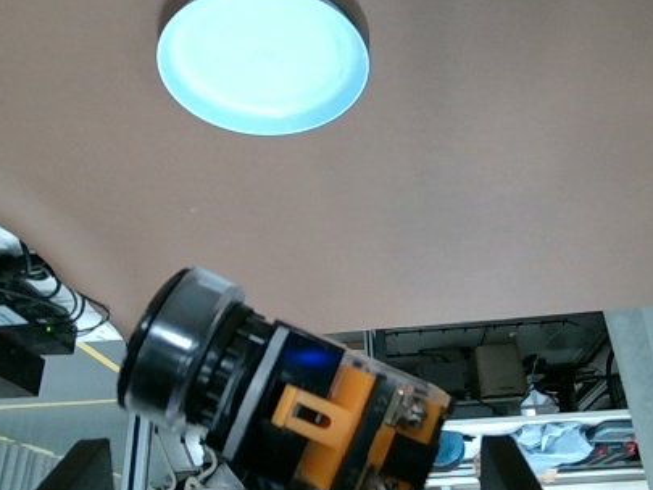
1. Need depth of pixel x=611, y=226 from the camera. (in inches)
About 33.4 in
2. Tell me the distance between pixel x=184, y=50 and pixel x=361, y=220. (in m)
About 0.350 m
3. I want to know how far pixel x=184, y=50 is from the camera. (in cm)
About 54.3 cm
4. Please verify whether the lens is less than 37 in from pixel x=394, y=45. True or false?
True
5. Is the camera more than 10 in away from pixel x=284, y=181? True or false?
True
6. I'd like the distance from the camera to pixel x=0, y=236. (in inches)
About 33.1 in
